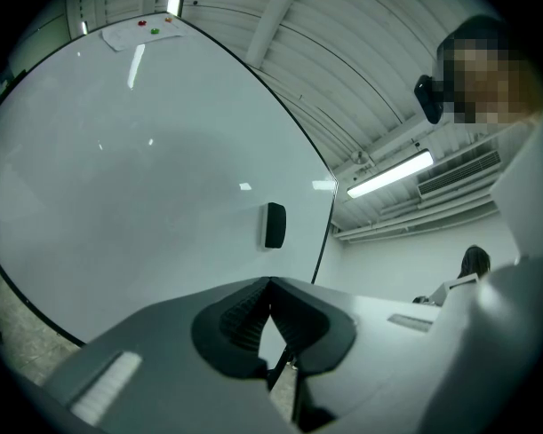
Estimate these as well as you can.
The spot at pixel (187, 257) vs the eraser located at (275, 224), which is nearer the lens? Answer: the spot at pixel (187, 257)
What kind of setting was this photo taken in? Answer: An indoor room with exposed ceiling beams
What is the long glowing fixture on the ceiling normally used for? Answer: Lighting the room
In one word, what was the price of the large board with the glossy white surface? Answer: Unknown
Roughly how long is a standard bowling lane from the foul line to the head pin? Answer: A standard bowling lane is about 18 metres (60 feet) long from the foul line to the head pin.
Give me the range from the camera to the spot at pixel (377, 222). Answer in centimetres. Answer: 198.6 cm
I need to know if the spot at pixel (295, 153) is closer than 20 cm to the camera. Answer yes or no. Answer: no
